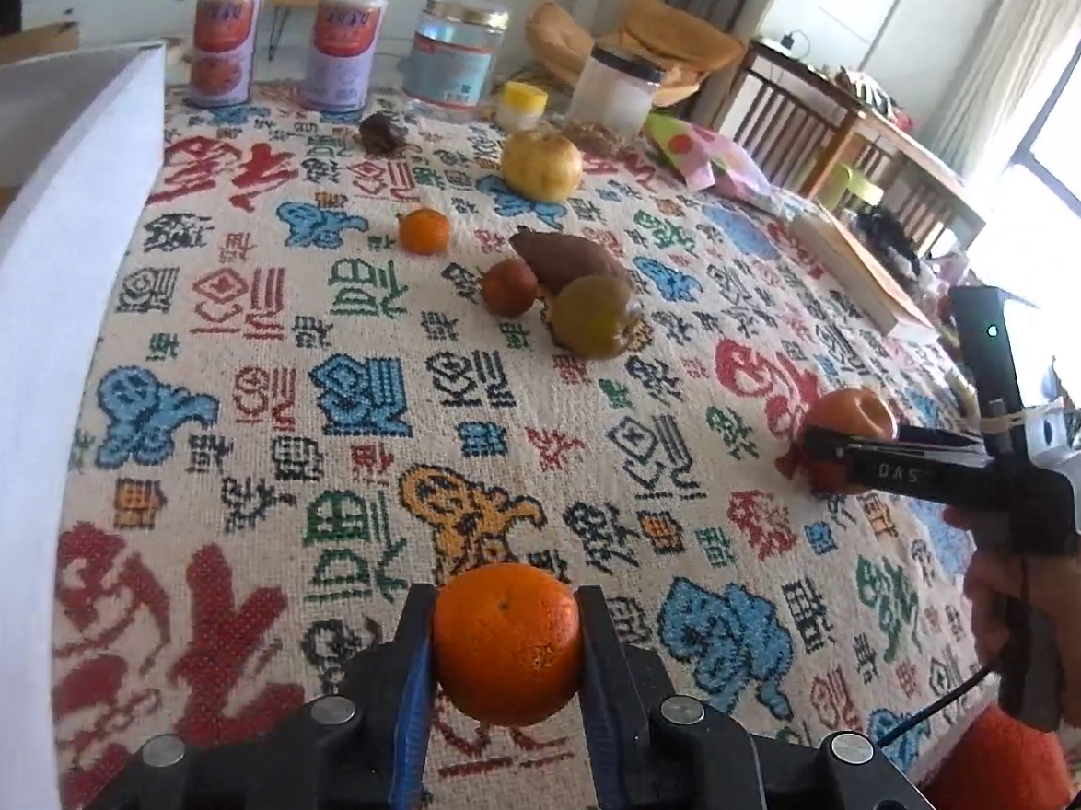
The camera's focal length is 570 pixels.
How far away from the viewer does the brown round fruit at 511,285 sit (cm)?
I'd say 30.6 cm.

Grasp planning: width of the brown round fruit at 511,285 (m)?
Just about 0.034 m.

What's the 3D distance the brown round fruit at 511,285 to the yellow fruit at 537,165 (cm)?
I get 16.0 cm.

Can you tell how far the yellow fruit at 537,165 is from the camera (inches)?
I'd say 15.6 in.

